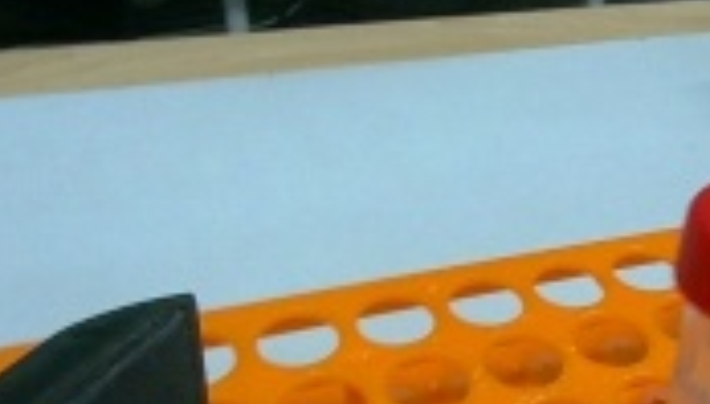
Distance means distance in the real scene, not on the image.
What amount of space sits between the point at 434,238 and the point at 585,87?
0.497ft

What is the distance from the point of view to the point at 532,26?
545 millimetres

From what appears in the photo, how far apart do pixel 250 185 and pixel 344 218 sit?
1.60 inches

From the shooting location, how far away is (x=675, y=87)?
1.399 ft

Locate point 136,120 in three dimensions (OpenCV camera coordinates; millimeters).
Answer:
(-85, -32, 396)

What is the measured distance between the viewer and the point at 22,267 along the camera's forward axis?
0.310m

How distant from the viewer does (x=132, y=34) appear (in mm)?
1733

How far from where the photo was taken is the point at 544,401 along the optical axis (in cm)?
18.2

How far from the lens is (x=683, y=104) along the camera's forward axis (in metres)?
0.412

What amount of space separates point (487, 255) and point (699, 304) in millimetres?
209

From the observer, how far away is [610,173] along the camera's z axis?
0.356 metres

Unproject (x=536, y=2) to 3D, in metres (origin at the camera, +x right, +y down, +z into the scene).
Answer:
(0.452, -0.495, 2.215)

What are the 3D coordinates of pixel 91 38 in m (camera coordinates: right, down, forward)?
(-0.458, -0.289, 1.791)

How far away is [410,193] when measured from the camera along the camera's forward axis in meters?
0.346

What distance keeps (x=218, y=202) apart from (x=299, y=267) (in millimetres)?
51

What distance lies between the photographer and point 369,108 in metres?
0.405

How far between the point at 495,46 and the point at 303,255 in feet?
0.817

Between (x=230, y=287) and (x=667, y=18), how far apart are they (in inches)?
15.03
